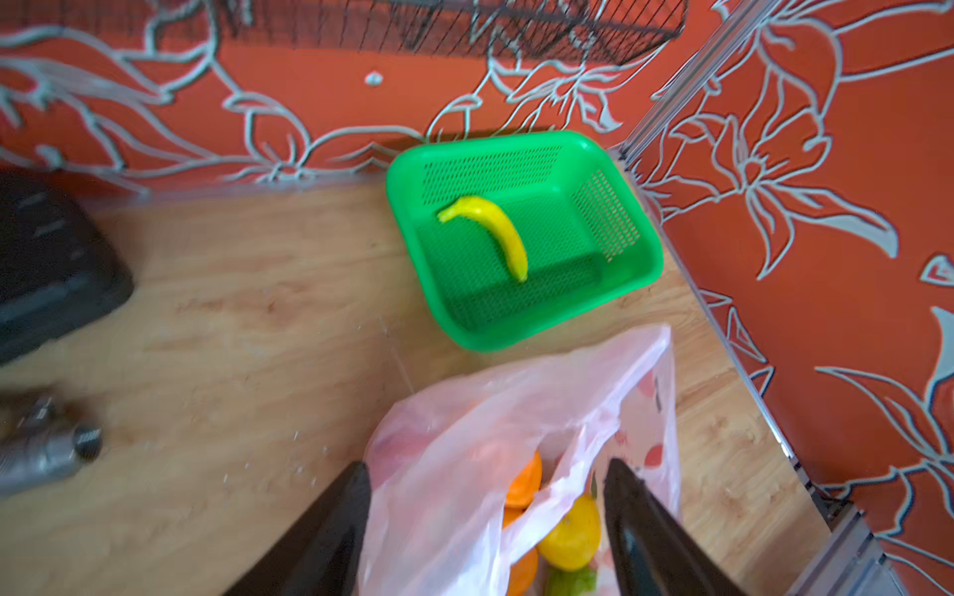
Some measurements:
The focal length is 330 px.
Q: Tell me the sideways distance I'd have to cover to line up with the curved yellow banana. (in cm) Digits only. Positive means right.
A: 2.2
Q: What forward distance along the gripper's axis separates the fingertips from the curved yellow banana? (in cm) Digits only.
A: 43.1
